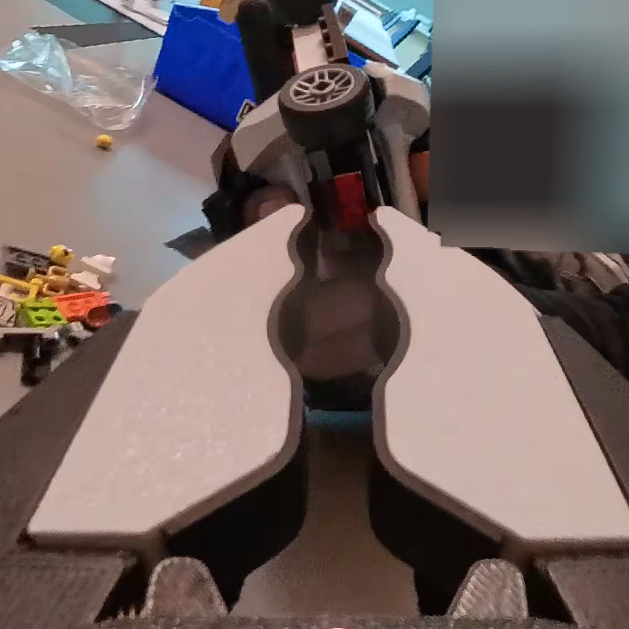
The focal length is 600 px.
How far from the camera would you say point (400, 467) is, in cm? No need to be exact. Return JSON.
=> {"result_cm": 7}
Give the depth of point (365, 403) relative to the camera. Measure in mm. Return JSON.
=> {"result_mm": 285}
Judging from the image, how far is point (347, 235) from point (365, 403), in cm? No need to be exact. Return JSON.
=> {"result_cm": 15}
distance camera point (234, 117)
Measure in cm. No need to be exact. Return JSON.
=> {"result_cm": 73}
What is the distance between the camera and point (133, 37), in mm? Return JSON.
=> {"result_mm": 891}
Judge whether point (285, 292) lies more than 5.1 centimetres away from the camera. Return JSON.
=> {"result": true}
